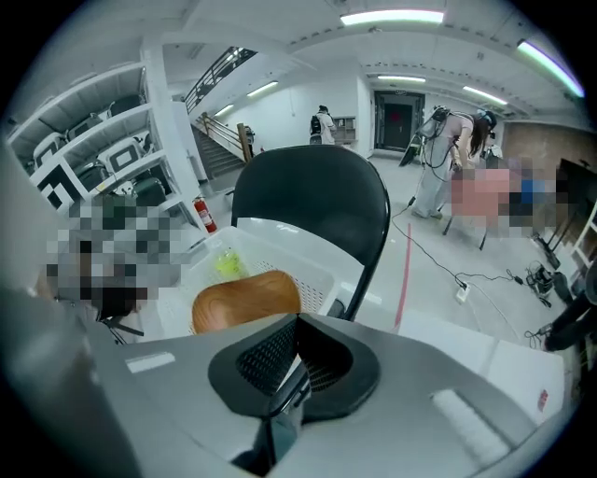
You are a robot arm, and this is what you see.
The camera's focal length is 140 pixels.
Input: Tell me the distance between the camera and the point at (184, 191).
[1] 4 feet
[2] 3 feet
Output: 1
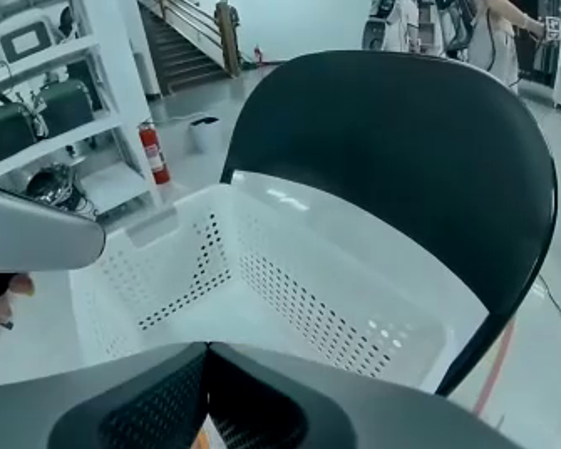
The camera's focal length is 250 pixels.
Input: Tell me the distance between the camera and the point at (360, 56).
[1] 1 foot
[2] 2 feet
Output: 1
